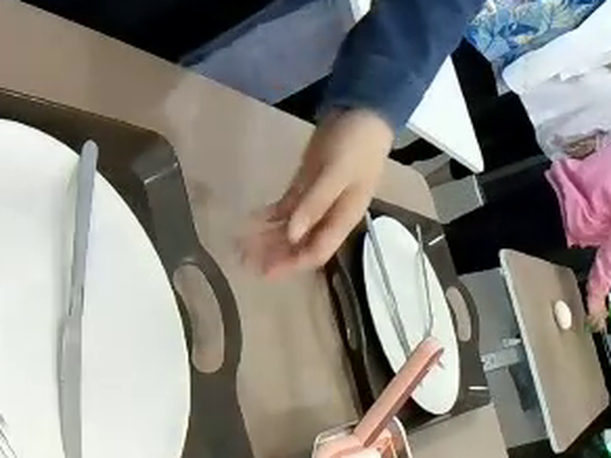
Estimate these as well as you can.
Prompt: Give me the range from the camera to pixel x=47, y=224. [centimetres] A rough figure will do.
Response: 48 centimetres

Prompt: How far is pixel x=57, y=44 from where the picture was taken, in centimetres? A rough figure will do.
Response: 55 centimetres

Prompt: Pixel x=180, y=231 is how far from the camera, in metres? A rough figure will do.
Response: 0.60 metres

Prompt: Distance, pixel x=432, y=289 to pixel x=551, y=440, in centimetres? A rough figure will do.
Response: 117 centimetres

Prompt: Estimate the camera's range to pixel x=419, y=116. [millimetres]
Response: 1430 millimetres

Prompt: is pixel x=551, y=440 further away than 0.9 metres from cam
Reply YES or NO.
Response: YES

